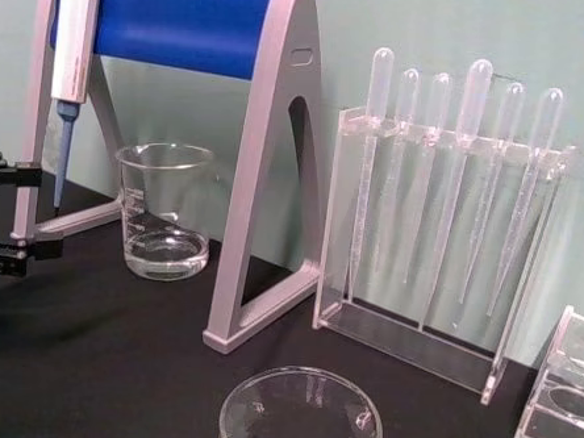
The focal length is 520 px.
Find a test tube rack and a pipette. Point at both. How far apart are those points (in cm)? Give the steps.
Test tube rack: at (439, 209), depth ~ 42.2 cm
Pipette: at (384, 57), depth ~ 35.9 cm
Difference in the image plane ~ 11.6 cm
Depth difference = 42.2 - 35.9 = 6.3 cm
Straight-line distance = sqrt(difference in the image plane**2 + depth difference**2) = sqrt(11.6**2 + 6.3**2) = 13.2 cm
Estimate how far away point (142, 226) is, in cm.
49.2
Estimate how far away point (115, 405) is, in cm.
35.5
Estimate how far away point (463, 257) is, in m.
0.428
